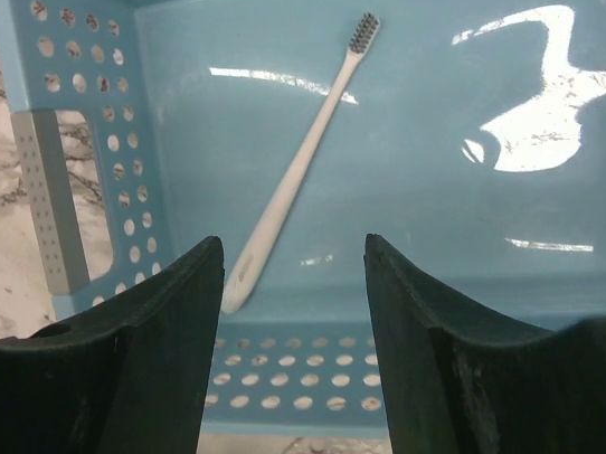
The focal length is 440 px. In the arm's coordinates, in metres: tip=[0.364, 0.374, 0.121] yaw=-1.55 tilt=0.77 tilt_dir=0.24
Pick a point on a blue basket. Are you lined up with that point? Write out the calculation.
Blue basket: at (51, 198)
Going straight down, the gripper lands at: (336, 202)
Offset right in the image ≈ -0.109 m
Offset up in the image ≈ 0.012 m
Image right, in the arm's axes = (cos(yaw), sin(yaw)) = (cos(-1.55), sin(-1.55)) = (0.021, -1.000)
Image up, in the arm's axes = (-sin(yaw), cos(yaw)) = (1.000, 0.021)
Move = offset right × image right + offset up × image up = -0.109 × (0.021, -1.000) + 0.012 × (1.000, 0.021) = (0.010, 0.109) m
Target = tip + move = (0.364, 0.374) + (0.010, 0.109) = (0.374, 0.483) m
Length of the move = √(0.010² + 0.109²) = 0.109 m
Lined up (within 0.02 m)? 0.109 ≥ 0.02, so no
